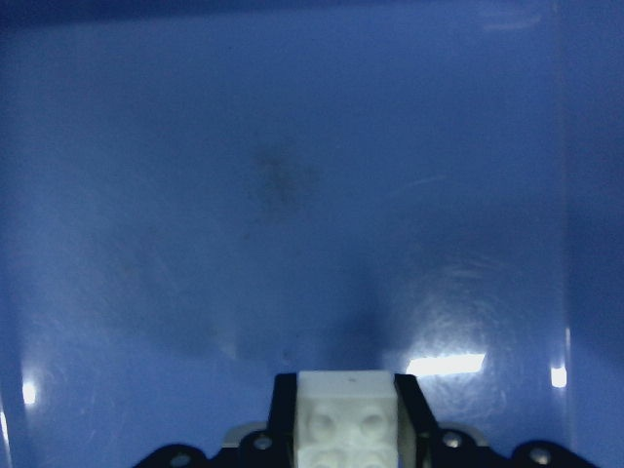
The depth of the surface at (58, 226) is 17 cm.
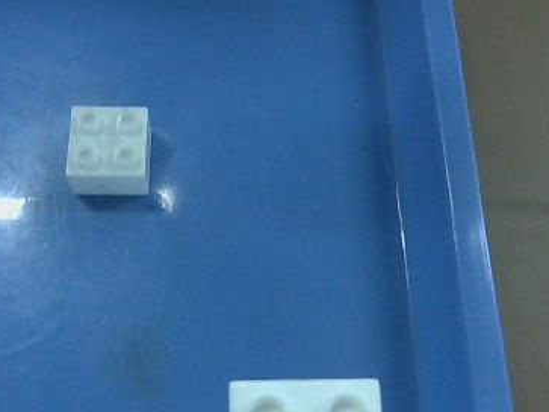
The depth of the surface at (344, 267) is 29 cm.
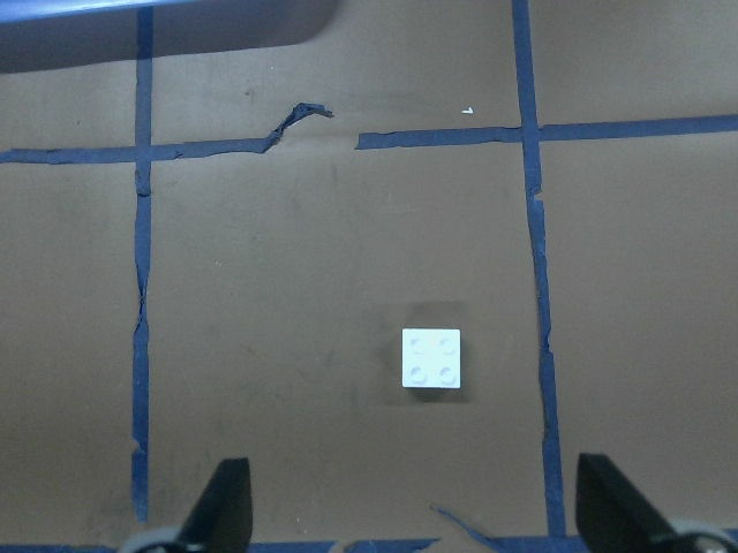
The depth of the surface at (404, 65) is 33 cm.
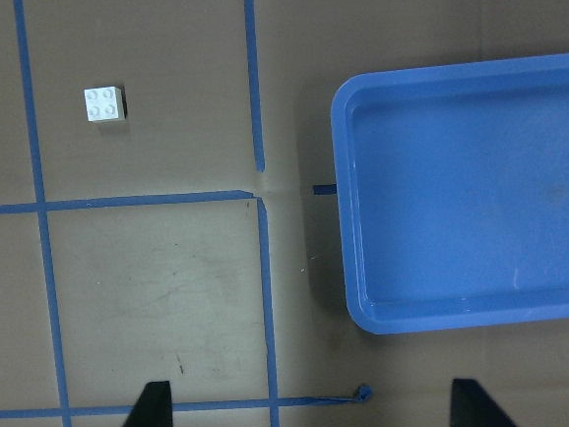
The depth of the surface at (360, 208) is 49 cm.
